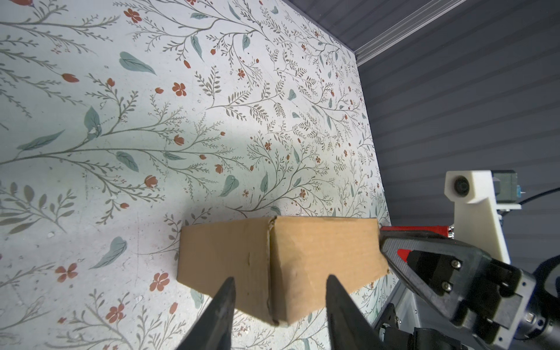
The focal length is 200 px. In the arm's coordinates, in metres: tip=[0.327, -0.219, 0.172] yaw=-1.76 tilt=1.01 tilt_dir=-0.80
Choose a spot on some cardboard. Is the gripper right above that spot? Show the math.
Cardboard: at (281, 254)
Going straight down, the gripper lands at: (258, 283)
Error right in the picture ≈ 0.005 m
Error up in the picture ≈ 0.014 m
Picture right, in the arm's axes = (cos(yaw), sin(yaw)) = (cos(-1.76), sin(-1.76)) = (-0.188, -0.982)
Picture up, in the arm's axes = (-sin(yaw), cos(yaw)) = (0.982, -0.188)
Move = error right * picture right + error up * picture up = 0.005 * (-0.188, -0.982) + 0.014 * (0.982, -0.188) = (0.013, -0.008) m
New position = tip + move = (0.327, -0.219) + (0.013, -0.008) = (0.340, -0.227) m
Length of the move = sqrt(0.013^2 + (-0.008)^2) = 0.015 m
Lined up (within 0.02 m)? 0.015 < 0.02, so yes
